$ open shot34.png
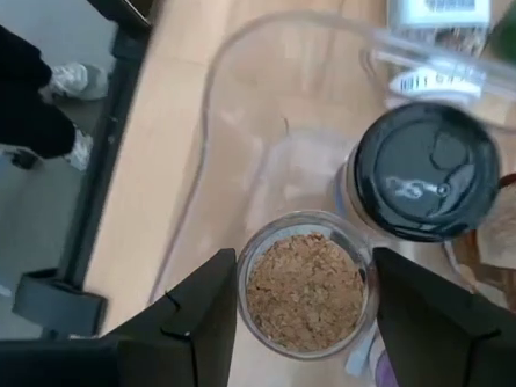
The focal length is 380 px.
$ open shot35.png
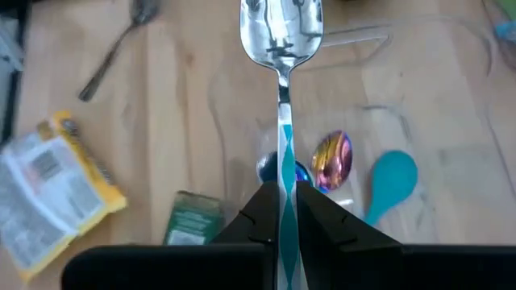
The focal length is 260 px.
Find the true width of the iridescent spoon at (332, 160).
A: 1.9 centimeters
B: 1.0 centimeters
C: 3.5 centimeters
C: 3.5 centimeters

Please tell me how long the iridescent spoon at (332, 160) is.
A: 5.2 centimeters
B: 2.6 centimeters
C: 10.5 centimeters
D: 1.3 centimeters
A: 5.2 centimeters

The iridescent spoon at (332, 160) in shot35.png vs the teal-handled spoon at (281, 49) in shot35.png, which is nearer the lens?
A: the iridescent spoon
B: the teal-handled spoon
B: the teal-handled spoon

